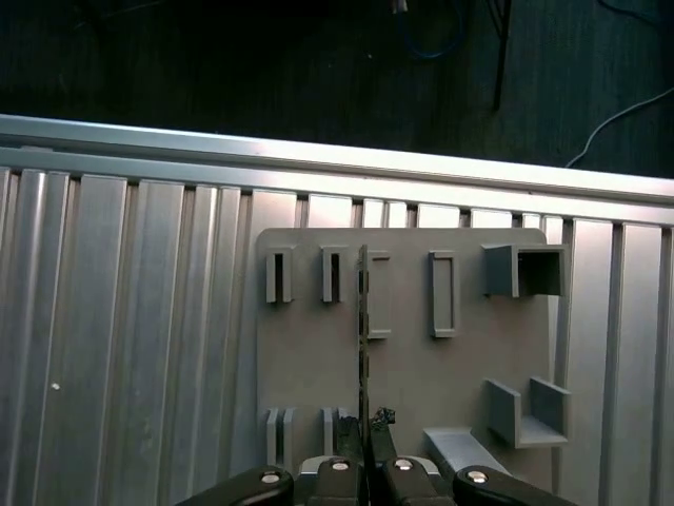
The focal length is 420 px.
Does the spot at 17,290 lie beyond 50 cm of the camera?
No.
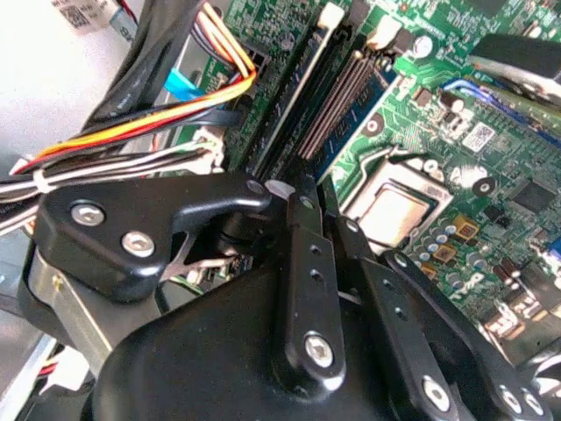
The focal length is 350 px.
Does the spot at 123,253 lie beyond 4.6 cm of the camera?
Yes.
